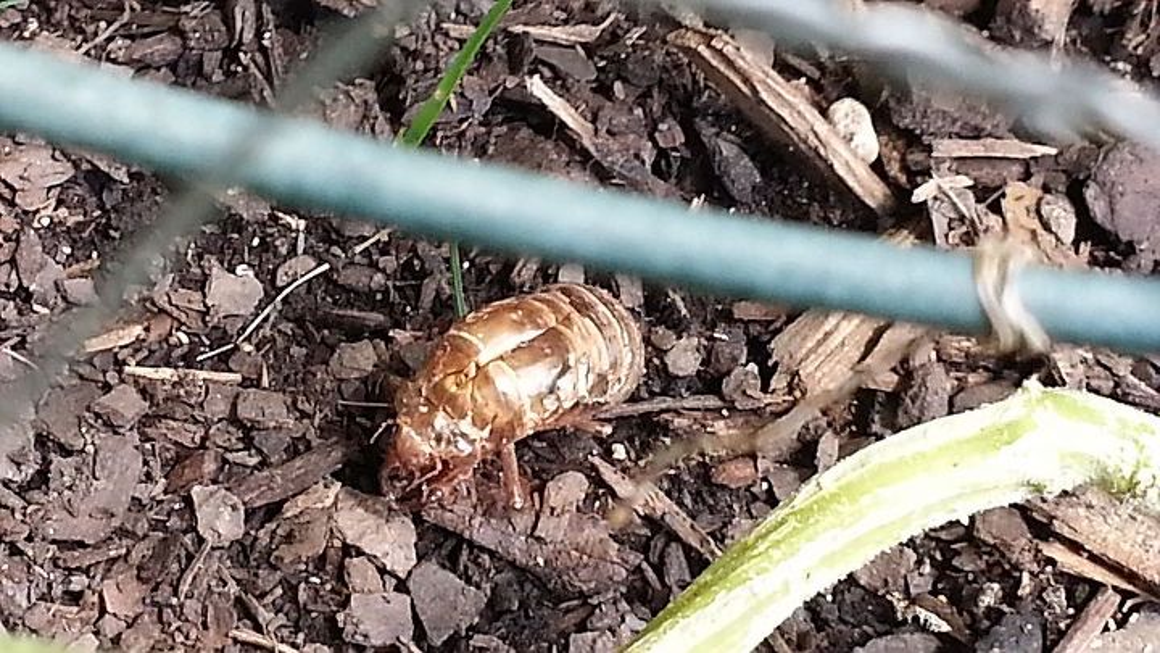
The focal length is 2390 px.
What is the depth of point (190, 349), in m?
0.241
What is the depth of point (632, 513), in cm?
23.4
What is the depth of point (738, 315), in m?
0.242
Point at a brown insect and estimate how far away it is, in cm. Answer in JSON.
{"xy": [513, 384], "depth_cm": 24.0}
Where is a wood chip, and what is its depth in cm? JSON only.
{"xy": [782, 112], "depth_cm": 24.2}
